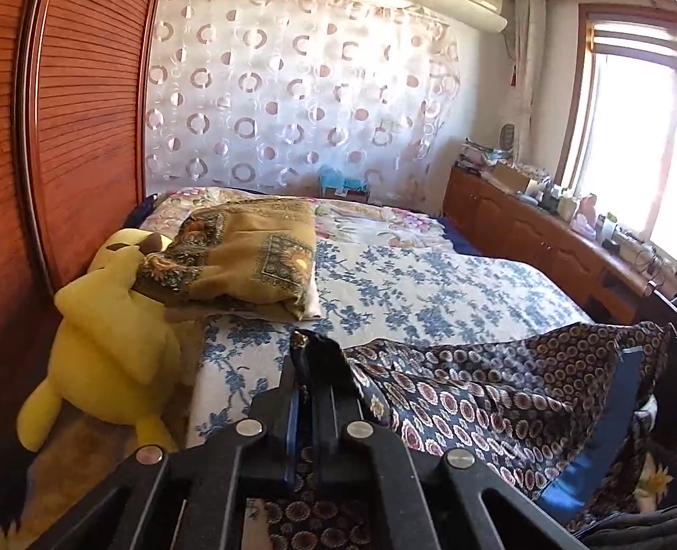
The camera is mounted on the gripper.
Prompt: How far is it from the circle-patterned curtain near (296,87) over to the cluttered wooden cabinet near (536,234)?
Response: 168.1 centimetres

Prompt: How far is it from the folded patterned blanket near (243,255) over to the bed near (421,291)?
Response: 24.9 centimetres

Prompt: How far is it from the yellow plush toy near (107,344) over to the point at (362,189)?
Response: 194.0 centimetres

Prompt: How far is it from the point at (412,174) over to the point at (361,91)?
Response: 70.1 centimetres

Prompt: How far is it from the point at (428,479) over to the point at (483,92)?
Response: 268.4 centimetres

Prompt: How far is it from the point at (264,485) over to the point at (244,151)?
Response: 217.1 centimetres

